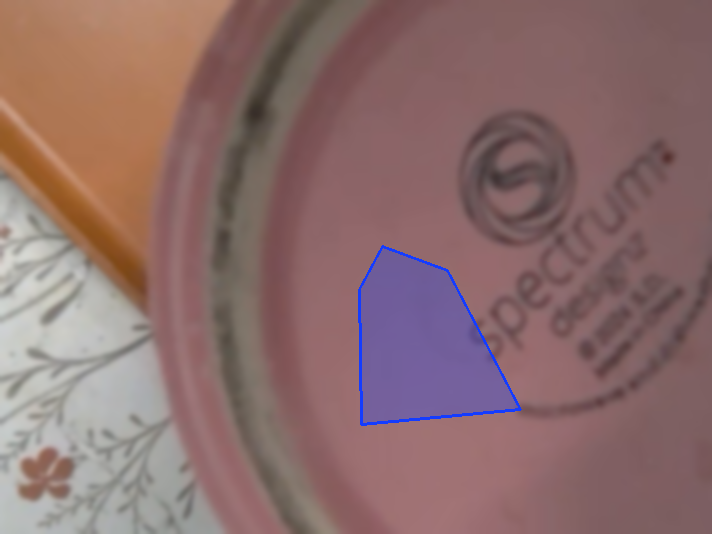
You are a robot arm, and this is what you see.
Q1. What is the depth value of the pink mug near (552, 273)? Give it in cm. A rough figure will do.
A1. 6

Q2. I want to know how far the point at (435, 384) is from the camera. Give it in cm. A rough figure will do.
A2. 6

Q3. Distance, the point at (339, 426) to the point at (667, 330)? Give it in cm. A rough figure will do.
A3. 3

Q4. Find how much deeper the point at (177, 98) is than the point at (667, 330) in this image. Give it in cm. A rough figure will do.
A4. 11

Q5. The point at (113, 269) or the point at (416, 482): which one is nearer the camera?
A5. point at (416, 482)

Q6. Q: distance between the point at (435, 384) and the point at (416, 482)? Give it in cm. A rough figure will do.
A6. 1

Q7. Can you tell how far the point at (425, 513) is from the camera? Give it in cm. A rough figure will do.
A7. 6

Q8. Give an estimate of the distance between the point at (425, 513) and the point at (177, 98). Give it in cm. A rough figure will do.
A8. 14

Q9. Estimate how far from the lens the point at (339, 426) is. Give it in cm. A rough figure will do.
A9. 6

